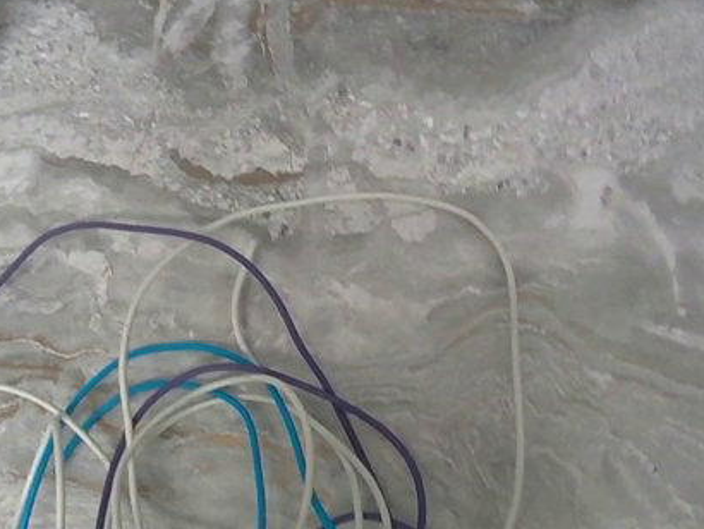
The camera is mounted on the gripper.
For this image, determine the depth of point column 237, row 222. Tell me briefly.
Point column 237, row 222 sits 0.187 m from the camera.

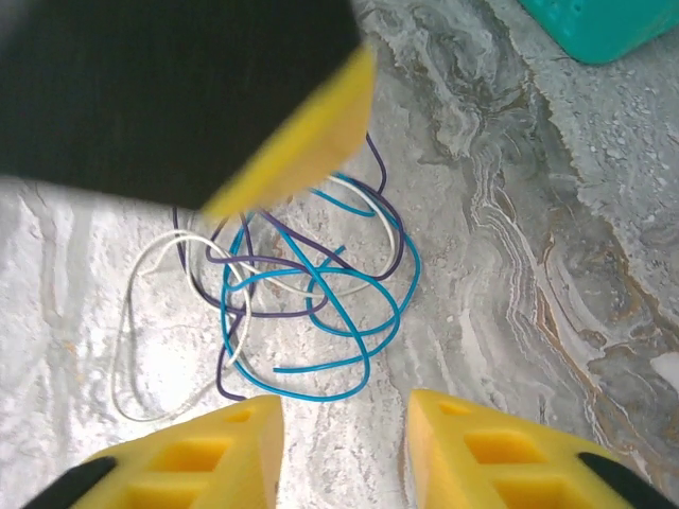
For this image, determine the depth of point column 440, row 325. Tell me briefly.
Point column 440, row 325 sits 0.171 m from the camera.

